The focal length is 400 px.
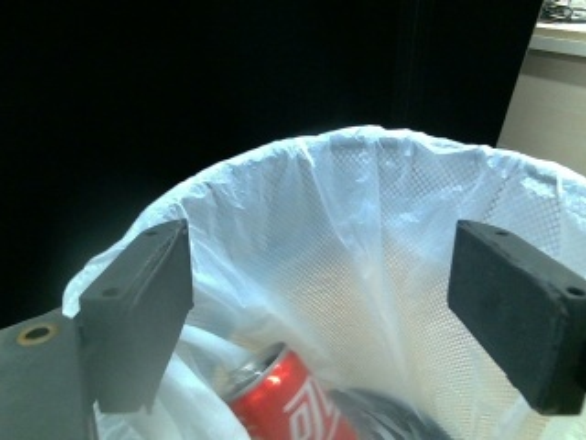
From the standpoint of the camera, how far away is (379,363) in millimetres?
321

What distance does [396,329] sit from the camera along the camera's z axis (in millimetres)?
302

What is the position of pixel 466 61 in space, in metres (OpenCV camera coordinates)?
(0.418, -0.383, 0.967)

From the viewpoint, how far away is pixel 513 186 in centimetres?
22.3

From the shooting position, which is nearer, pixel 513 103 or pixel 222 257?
pixel 222 257

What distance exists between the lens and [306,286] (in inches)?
11.33

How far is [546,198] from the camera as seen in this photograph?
209 millimetres

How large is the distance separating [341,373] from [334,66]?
574 mm

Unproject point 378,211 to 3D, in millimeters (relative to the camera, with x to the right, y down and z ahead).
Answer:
(57, -6, 271)

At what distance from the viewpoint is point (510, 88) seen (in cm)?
109.3

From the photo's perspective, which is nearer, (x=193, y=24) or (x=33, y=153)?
(x=33, y=153)

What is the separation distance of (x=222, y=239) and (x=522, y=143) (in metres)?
1.555

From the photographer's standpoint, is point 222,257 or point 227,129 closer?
point 222,257

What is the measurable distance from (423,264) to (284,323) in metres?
0.106

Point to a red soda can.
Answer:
(286, 404)

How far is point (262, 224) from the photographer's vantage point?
0.844ft

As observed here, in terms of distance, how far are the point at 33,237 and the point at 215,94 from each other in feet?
1.124

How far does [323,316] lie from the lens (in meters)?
0.302
